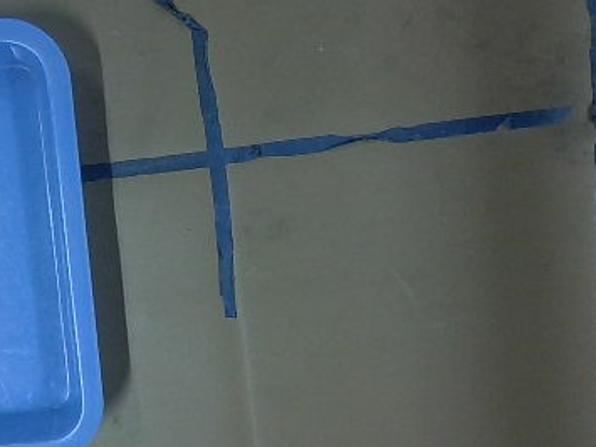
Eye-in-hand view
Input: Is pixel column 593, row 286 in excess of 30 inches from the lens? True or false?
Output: false
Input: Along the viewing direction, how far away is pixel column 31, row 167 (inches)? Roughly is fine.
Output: about 18 inches
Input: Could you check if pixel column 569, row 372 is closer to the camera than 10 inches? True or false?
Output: false
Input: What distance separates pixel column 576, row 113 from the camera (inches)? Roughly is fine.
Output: about 20 inches
